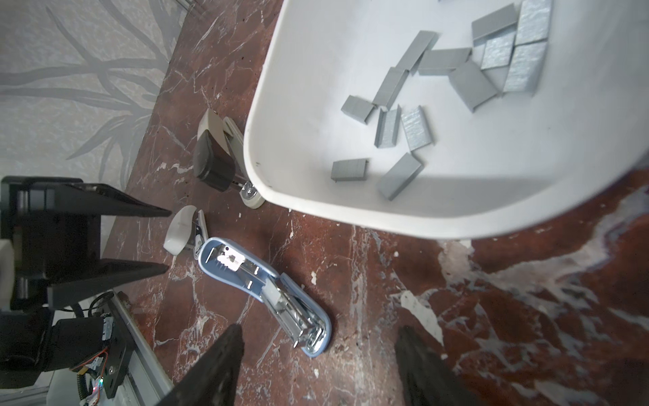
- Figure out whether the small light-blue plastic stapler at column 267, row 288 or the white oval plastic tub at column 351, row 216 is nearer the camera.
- The white oval plastic tub
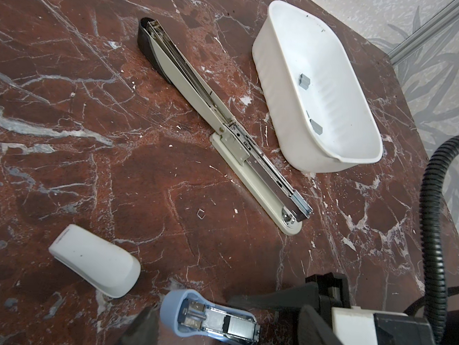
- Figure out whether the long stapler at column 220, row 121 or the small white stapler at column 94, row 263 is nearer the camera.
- The small white stapler
